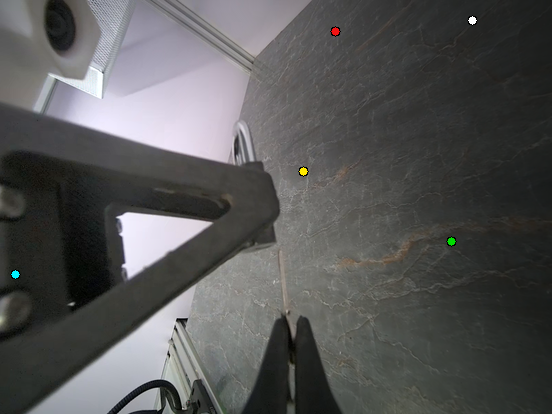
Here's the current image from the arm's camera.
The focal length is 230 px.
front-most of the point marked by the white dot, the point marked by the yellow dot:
the point marked by the white dot
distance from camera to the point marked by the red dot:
36.4 cm
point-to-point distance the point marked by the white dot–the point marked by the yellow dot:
22.8 cm
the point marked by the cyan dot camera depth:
5.1 cm
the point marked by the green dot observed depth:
17.0 cm
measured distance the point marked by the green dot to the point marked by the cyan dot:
22.2 cm
